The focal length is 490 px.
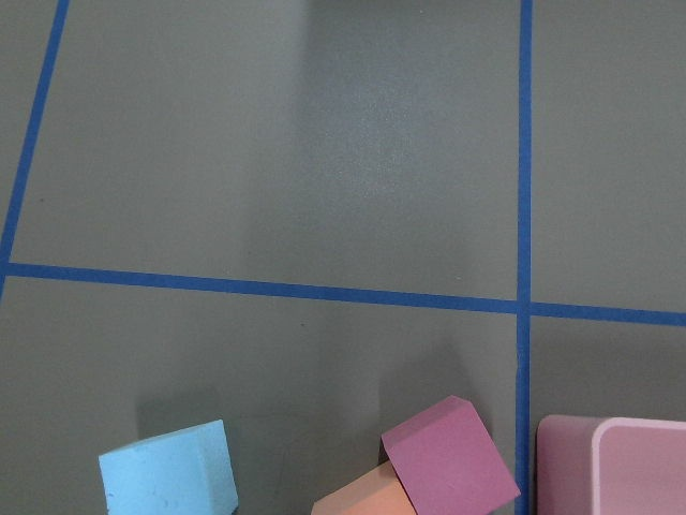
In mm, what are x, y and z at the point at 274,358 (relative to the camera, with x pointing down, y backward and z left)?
(77, -371, 51)

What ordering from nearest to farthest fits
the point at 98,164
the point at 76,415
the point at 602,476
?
1. the point at 602,476
2. the point at 76,415
3. the point at 98,164

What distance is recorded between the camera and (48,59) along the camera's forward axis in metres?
0.42

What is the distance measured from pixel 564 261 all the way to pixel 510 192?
66 millimetres

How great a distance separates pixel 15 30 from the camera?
1.400 ft

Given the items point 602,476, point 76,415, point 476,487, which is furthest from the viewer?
point 76,415

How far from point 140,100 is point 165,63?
0.04m

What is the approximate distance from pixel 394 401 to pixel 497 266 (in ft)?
0.42

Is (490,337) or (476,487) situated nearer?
(476,487)

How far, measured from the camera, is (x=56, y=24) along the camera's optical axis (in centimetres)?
42.6

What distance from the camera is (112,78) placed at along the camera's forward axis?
0.41 meters

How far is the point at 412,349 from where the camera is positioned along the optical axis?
368mm

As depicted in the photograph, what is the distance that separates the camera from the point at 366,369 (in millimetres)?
367

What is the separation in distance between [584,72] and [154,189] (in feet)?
1.18

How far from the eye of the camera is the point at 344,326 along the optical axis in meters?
0.37

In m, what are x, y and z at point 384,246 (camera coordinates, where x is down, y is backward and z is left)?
(-0.007, -0.382, -0.032)

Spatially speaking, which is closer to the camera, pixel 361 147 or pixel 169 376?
pixel 169 376

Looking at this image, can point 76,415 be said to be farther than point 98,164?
No

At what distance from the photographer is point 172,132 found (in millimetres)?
405

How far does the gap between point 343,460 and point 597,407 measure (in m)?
0.19

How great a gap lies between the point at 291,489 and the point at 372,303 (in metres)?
0.15

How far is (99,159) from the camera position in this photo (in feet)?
1.32

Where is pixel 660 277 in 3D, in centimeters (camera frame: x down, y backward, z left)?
(1.6, -37.0, -23.8)
